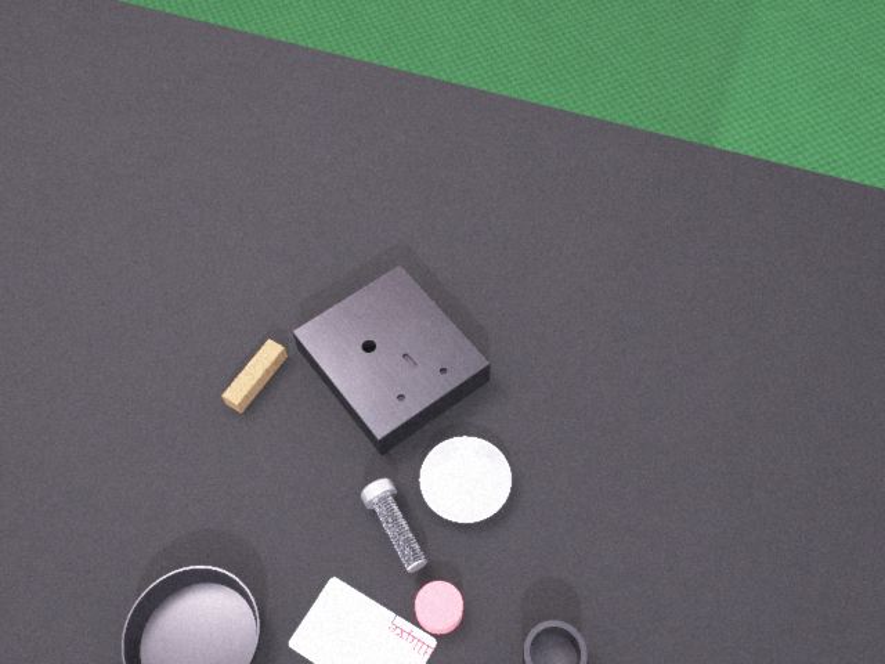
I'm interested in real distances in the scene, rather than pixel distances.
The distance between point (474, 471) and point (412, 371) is 8.8 cm.
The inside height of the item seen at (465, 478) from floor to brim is 0.9 cm.
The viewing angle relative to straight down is 31 deg.
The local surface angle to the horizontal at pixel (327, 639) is 0 deg.
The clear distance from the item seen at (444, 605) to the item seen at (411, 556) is 1.4 cm.
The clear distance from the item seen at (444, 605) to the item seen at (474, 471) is 4.4 cm.
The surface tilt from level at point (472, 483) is 0 deg.
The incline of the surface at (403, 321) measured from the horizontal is 0 deg.
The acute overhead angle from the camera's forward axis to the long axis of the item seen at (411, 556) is 26 deg.
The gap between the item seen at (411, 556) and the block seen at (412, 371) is 2.5 cm.
